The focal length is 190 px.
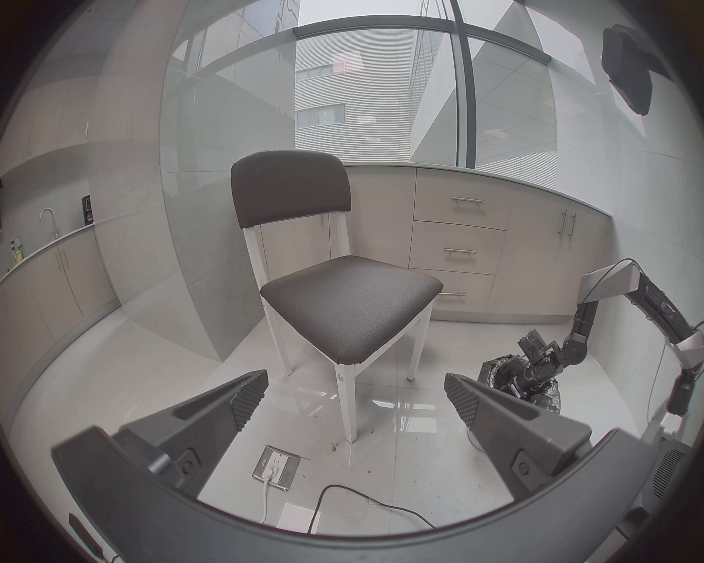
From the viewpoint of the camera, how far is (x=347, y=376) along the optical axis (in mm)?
321

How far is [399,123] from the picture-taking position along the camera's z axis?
3.387ft

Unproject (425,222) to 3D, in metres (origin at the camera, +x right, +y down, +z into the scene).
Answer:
(0.323, -0.258, 0.772)

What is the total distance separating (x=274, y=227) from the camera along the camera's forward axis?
0.91 meters

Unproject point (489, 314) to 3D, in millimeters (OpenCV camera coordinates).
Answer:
(810, 191, 951)

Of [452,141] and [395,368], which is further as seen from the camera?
[452,141]

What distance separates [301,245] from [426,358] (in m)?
0.81

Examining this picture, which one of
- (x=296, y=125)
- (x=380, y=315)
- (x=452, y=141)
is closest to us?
(x=380, y=315)

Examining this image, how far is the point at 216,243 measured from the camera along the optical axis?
27.18 inches

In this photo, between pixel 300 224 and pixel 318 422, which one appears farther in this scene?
pixel 300 224

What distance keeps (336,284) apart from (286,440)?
20.79 inches

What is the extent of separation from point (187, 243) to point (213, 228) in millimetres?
141

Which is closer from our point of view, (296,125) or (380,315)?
(380,315)

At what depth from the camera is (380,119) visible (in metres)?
1.04

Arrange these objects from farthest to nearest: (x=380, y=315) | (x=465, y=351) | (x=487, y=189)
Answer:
(x=465, y=351), (x=487, y=189), (x=380, y=315)

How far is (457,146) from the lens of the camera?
1007 mm

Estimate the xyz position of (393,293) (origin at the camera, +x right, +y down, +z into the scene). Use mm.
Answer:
(96, 26, 426)

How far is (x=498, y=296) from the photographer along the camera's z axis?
846mm

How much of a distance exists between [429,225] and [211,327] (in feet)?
3.41

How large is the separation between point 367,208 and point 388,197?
0.329 feet

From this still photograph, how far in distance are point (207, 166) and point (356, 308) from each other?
2.542 ft

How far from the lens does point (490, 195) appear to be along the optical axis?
25.86 inches

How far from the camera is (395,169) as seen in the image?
2.293ft
